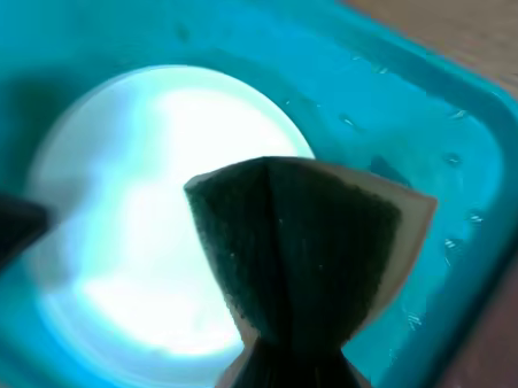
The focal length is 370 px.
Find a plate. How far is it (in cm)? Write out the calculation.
Location: (148, 196)
Opposite edges: (92, 371), (206, 70)
Size in the image = sqrt((206 - 92)**2 + (371 - 70)**2) = 322 px
Physical size ~ 21.6 cm
Distance from the camera = focal length * physical size / size in the image = 370 * 21.6 / 322 = 24.8 cm
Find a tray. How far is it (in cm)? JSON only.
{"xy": [448, 149], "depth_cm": 21.3}
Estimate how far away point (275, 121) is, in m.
0.225
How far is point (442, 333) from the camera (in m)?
0.214
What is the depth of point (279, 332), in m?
0.077
